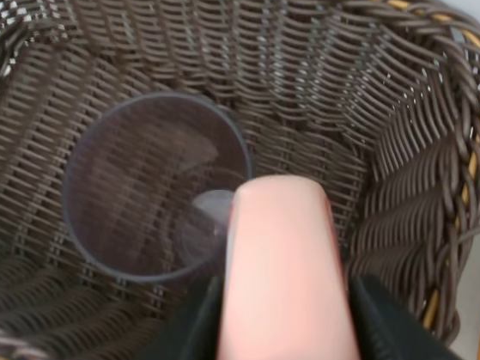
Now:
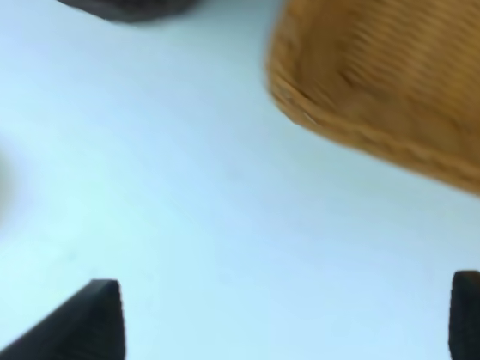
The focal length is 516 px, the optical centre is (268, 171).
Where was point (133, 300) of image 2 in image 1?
out of view
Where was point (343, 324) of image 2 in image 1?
out of view
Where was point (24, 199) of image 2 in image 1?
out of view
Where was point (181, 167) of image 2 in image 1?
out of view
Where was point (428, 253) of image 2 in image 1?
out of view
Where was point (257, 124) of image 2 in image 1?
out of view
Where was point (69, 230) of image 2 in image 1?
out of view
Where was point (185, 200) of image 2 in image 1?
out of view
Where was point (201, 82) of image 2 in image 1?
out of view
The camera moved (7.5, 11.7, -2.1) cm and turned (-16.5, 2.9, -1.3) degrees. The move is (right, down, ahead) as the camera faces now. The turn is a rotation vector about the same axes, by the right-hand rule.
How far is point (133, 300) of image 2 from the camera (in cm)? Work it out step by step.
In image 1: out of view, so can't triangulate
Estimated depth ≈ 32.3 cm
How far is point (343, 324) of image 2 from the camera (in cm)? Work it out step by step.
In image 1: out of view, so can't triangulate
Estimated depth ≈ 32.4 cm
